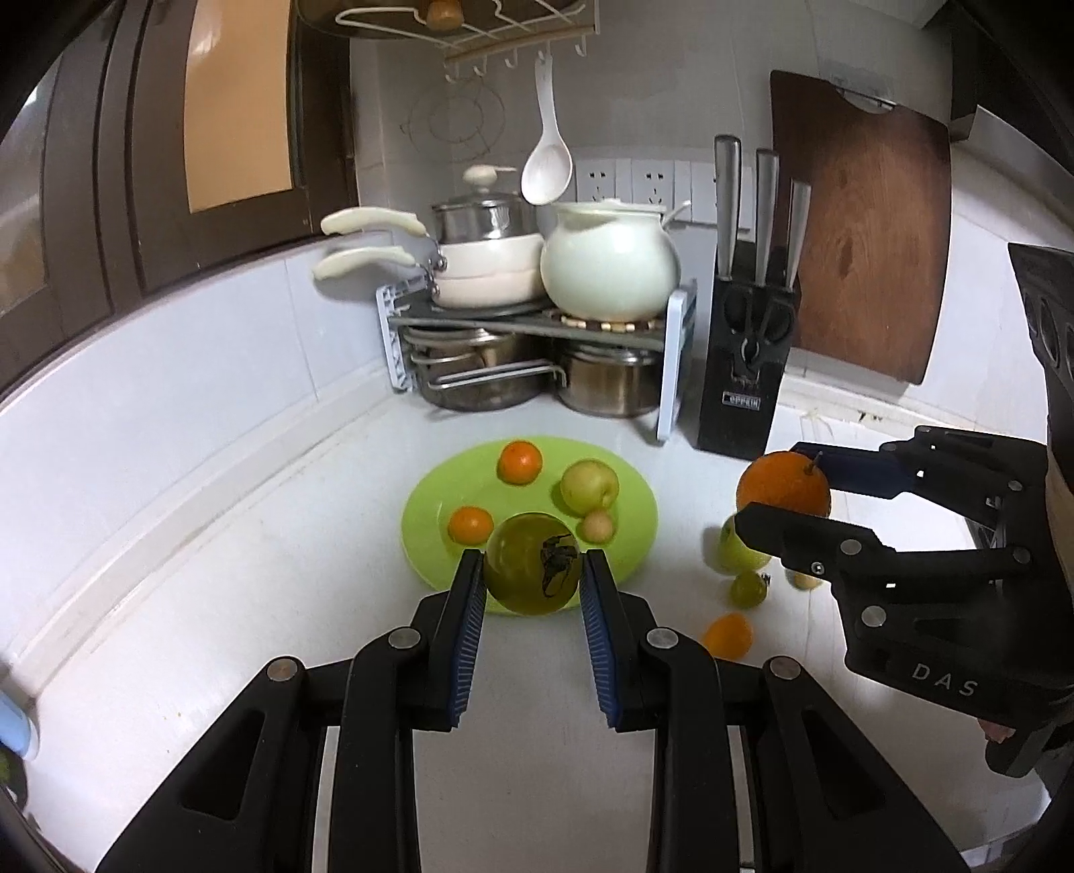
### After mirroring the image left-to-right, would the black knife block seen at (755, 319) sit to the right or left of the fruit seen at (531, 556)?
A) left
B) right
A)

### In top-left-origin pixel coordinates, is the y of the black knife block seen at (755, 319) minus the y of the fruit seen at (531, 556) negative or positive?
A) negative
B) positive
A)

### To set a block down between the fruit seen at (531, 556) and the black knife block seen at (755, 319) in the image, which side of the fruit seen at (531, 556) should it go on, right or left?
A) right
B) left
A)

### Should a claim that the black knife block seen at (755, 319) takes up less space than the fruit seen at (531, 556) be corrected?
A) no
B) yes
B)

